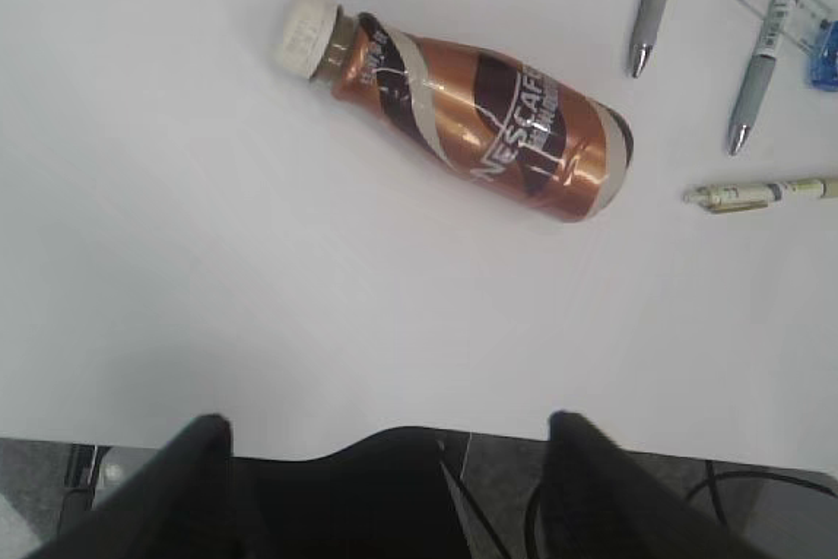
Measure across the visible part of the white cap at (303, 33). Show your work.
Actual size ~ 1.8 cm
Edge pixels: (284, 27), (328, 42)
Apparent size = sqrt((328 - 284)**2 + (42 - 27)**2) = 46 px
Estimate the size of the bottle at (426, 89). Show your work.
Actual size ~ 16.2 cm
Edge pixels: (285, 26), (623, 178)
Apparent size = sqrt((623 - 285)**2 + (178 - 26)**2) = 371 px
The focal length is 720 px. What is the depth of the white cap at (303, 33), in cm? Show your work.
Depth = focal length * actual size / apparent size = 720 * 1.8 / 46 = 28.2 cm
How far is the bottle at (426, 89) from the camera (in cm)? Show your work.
Depth = focal length * actual size / apparent size = 720 * 16.2 / 371 = 31.4 cm
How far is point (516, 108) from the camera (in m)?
0.303
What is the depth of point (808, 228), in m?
0.437
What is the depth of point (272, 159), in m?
0.327
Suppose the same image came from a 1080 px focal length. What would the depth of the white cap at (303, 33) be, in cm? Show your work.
Depth = focal length * actual size / apparent size = 1080 * 1.8 / 46 = 42.3 cm
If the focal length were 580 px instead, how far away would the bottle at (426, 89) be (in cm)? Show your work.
Depth = focal length * actual size / apparent size = 580 * 16.2 / 371 = 25.3 cm
